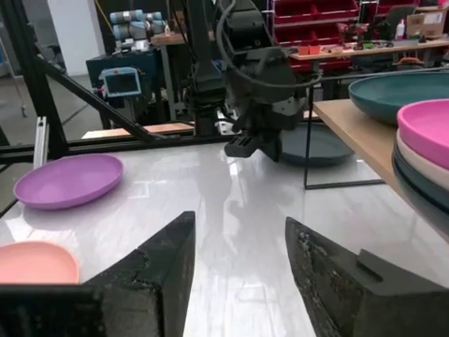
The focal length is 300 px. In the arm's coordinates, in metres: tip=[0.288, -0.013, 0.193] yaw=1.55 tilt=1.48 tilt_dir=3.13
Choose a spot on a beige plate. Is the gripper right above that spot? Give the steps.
Beige plate: at (440, 183)
Where the gripper would land: below the picture
Offset right in the picture ≈ 0.101 m
Offset up in the picture ≈ 0.038 m
Picture right, in the arm's axes = (cos(yaw), sin(yaw)) = (cos(1.55), sin(1.55)) = (0.021, 1.000)
Picture up, in the arm's axes = (-sin(yaw), cos(yaw)) = (-1.000, 0.021)
Move = offset right × picture right + offset up × picture up = 0.101 × (0.021, 1.000) + 0.038 × (-1.000, 0.021) = (-0.036, 0.102) m
Target = tip + move = (0.288, -0.013) + (-0.036, 0.102) = (0.252, 0.089) m
Distance to move = √((-0.036)² + 0.102²) = 0.108 m
Lined up (within 0.02 m)? 0.108 ≥ 0.02, so no
